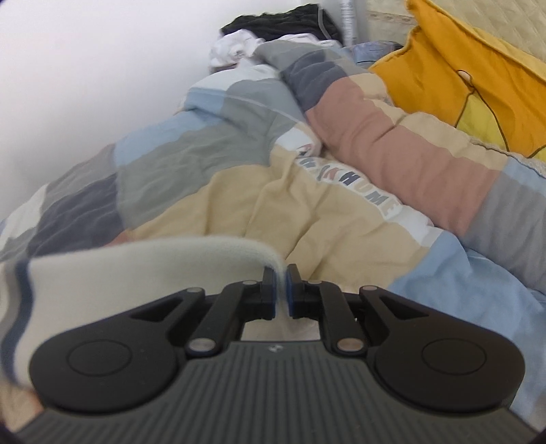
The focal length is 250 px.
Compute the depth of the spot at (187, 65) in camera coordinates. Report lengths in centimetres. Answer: about 87.8cm
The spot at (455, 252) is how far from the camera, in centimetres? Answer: about 15.5cm
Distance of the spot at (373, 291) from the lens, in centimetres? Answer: about 8.7cm
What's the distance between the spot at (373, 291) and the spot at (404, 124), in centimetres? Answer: about 20.2cm
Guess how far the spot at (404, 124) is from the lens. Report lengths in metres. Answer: about 0.223m
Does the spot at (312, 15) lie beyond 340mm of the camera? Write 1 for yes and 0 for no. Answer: 1
